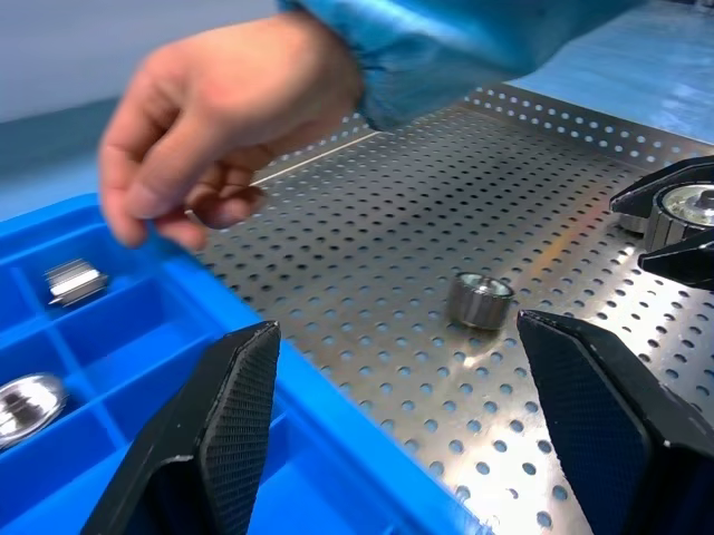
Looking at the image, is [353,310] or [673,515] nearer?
[673,515]

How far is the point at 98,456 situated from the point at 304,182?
0.261m

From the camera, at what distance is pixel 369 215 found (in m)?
0.347

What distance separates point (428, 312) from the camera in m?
0.273

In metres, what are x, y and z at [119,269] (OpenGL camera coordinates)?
(-0.141, 0.001, -0.260)

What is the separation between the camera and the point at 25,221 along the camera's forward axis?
239 mm

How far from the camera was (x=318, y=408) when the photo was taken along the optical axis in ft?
0.498

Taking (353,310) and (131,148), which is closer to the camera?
(131,148)

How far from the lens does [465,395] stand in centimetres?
23.0

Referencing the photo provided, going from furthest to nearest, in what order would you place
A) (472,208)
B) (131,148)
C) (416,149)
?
(416,149), (472,208), (131,148)

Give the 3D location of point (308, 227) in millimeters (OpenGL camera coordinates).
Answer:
(-37, 33, -333)

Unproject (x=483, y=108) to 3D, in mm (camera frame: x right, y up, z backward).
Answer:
(144, 186, -497)

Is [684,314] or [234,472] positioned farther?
[684,314]

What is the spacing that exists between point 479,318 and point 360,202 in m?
0.149

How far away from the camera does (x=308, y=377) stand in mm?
160

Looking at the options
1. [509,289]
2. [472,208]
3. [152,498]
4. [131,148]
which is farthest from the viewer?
[472,208]

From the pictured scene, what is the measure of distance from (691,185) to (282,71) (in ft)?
0.762

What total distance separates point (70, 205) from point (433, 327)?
0.727 feet

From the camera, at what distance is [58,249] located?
0.244m

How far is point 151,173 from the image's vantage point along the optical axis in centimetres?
17.7

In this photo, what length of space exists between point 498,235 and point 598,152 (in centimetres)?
19.7

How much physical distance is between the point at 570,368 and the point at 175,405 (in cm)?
7.0

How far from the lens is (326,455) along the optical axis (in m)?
0.156
